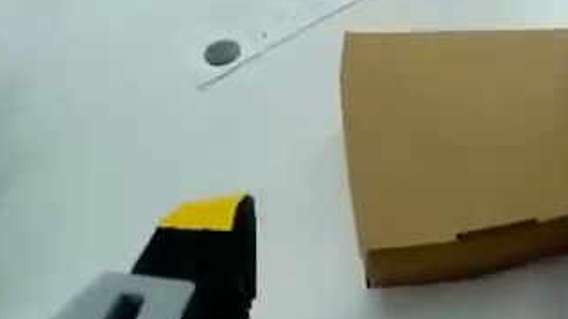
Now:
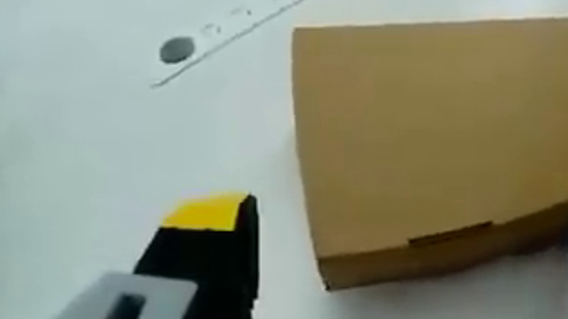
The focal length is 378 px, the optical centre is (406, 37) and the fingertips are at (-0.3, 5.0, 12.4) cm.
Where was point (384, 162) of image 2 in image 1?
[433, 161]
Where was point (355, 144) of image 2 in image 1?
[406, 143]
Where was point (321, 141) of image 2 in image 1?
[368, 142]
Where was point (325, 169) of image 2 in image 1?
[371, 168]
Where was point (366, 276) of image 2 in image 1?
[408, 273]
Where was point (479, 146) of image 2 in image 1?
[524, 148]
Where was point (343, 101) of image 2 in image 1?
[394, 103]
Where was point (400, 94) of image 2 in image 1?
[449, 97]
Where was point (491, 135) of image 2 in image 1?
[536, 138]
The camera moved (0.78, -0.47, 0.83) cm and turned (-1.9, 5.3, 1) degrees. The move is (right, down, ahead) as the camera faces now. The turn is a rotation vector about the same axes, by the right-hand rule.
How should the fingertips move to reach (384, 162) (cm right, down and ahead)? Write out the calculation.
In image 1: (433, 161)
Lens distortion: small
Without the rotation = (433, 161) rotated by (1.9, -5.3, -1) degrees = (400, 147)
Shift in x = 400 − 384 = 16 px
Pixels from centre = 400 − 406 = -6 px
Depth = (focal length × move right − pixels from centre × move ahead) ÷ shift = (378 × 0.78 − (-6) × 0.83) ÷ 16 = (294.84 − (-4.98)) ÷ 16 = 299.82 ÷ 16 = 18.7 cm
Right of the camera ≈ -1.1 cm
Down from the camera ≈ 6.5 cm
From the fingertips = (right, down, depth) − fingertips = (-1.1, 6.5, 18.7) − (-0.3, 5.0, 12.4) = (-0.8, 1.5, 6.3) cm
Between the fingers? no
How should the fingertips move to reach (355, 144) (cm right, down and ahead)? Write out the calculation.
In image 1: (406, 143)
Lens distortion: too large to triangulate
Depth ≈ 18.5 cm
Right of the camera ≈ -2.6 cm
Down from the camera ≈ 5.4 cm
From the fingertips = (right, down, depth) − fingertips = (-2.6, 5.4, 18.5) − (-0.3, 5.0, 12.4) = (-2.3, 0.4, 6.1) cm
Between the fingers? no
